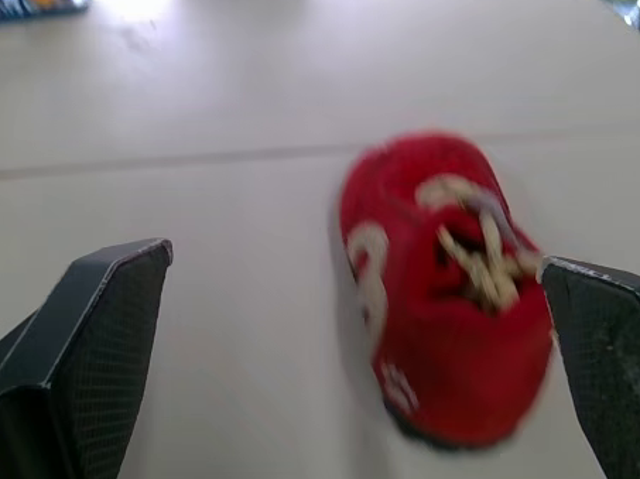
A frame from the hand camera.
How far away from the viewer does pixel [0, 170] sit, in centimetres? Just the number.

30.9

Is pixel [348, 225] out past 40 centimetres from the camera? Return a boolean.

false

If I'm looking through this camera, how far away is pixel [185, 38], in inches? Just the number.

17.7

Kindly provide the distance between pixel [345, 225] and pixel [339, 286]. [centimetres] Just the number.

3.1

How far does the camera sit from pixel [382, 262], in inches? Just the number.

8.2

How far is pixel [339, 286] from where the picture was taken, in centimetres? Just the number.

23.2

